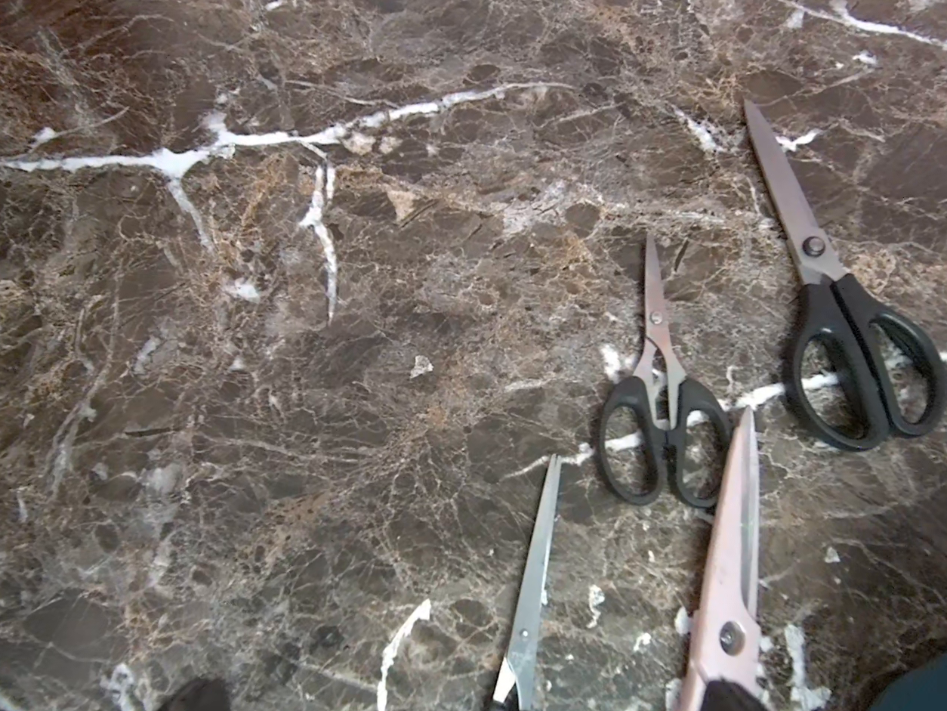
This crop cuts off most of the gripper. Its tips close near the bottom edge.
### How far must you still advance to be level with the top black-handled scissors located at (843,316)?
165 millimeters

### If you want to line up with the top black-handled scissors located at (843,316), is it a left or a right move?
right

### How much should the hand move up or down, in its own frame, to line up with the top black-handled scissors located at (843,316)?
23 millimeters up

